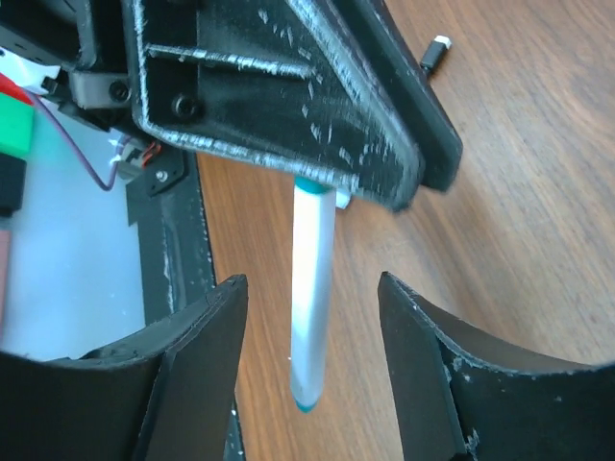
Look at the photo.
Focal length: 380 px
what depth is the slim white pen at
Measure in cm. About 11 centimetres
